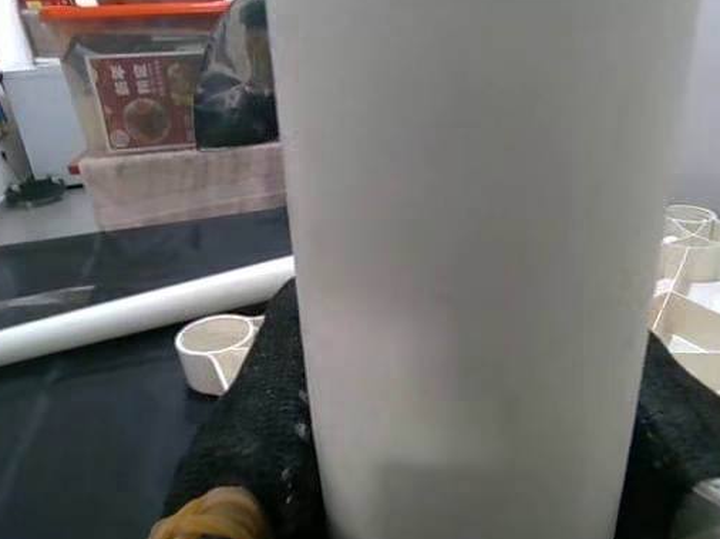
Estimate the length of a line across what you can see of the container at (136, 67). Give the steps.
Actual size ≈ 26.3 cm
Edges: (134, 6), (139, 151)
Size in pixels = √((139 - 134)² + (151 - 6)²) = 145 px
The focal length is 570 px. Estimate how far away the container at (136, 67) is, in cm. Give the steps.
Depth = focal length × actual size / size in pixels = 570 × 26.3 / 145 = 103.4 cm
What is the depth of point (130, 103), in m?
1.092
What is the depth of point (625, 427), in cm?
5.8
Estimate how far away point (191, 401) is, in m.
0.405
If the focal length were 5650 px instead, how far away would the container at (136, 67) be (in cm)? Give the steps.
Depth = focal length × actual size / size in pixels = 5650 × 26.3 / 145 = 1024.8 cm
